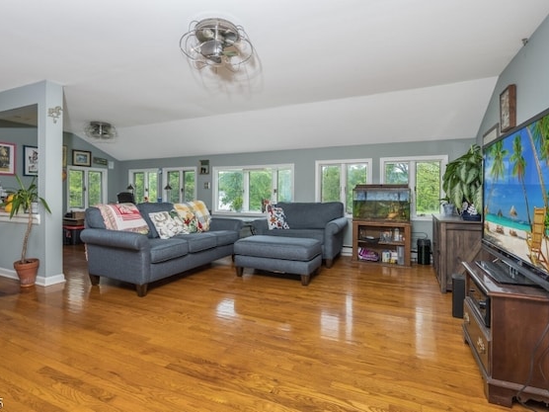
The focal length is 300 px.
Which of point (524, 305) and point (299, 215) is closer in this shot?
point (524, 305)

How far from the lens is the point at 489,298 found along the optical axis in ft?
5.05

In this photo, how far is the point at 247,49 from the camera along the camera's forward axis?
8.55 feet

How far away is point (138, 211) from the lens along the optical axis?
3.64 metres

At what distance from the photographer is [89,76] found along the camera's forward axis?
318cm

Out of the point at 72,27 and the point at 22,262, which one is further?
the point at 22,262

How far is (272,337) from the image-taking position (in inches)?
83.0

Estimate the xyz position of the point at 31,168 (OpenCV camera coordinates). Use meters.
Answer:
(-4.25, -0.65, 5.19)

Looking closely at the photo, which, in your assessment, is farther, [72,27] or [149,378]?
[72,27]

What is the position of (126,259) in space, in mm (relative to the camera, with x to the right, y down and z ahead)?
(-1443, 520, 2932)

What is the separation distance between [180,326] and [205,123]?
12.1ft

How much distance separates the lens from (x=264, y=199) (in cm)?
582

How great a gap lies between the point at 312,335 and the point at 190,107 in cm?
352

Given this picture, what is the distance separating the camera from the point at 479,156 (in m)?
3.15

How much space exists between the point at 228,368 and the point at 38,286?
2.74 metres

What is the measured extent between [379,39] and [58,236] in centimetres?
381

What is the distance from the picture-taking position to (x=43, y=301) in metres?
2.73

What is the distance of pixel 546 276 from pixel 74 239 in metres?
6.71

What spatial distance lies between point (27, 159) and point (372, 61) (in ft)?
18.7

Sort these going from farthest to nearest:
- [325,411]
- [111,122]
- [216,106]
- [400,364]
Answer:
1. [111,122]
2. [216,106]
3. [400,364]
4. [325,411]

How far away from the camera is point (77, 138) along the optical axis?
238 inches

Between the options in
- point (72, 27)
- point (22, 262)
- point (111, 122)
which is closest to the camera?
point (72, 27)

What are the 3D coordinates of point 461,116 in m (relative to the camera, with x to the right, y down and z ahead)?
(2.43, -1.17, 4.04)
